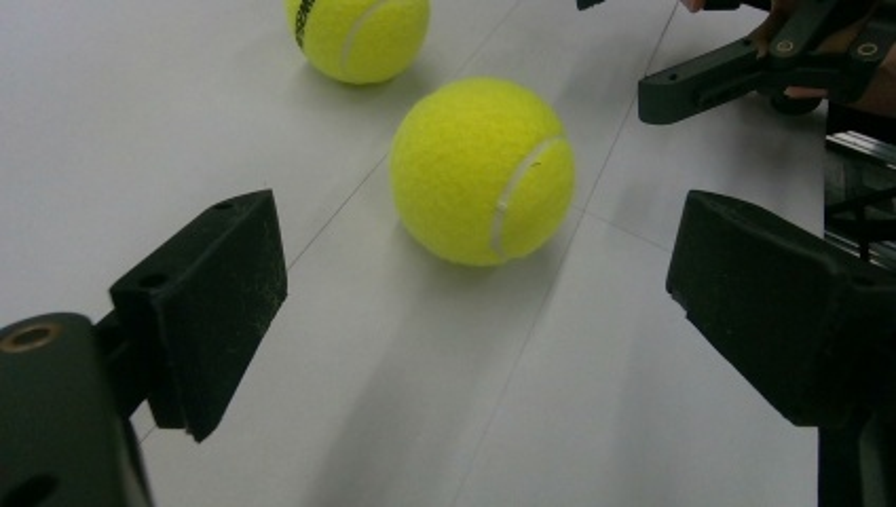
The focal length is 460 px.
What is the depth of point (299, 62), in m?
0.240
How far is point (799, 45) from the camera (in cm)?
16.3
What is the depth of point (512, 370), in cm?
16.5
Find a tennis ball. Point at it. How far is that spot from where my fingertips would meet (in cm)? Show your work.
Where the fingertips would meet: at (467, 233), depth ≈ 10.8 cm
Tennis ball: at (480, 159), depth ≈ 13.8 cm
Ahead = object depth - fingertip depth = 13.8 - 10.8 = 3.0 cm
Right of the fingertips ≈ 0.5 cm
Down from the fingertips ≈ -2.4 cm
Distance = √(ahead² + right² + down²) = √(3.0² + 0.5² + (-2.4)²) = 3.9 cm
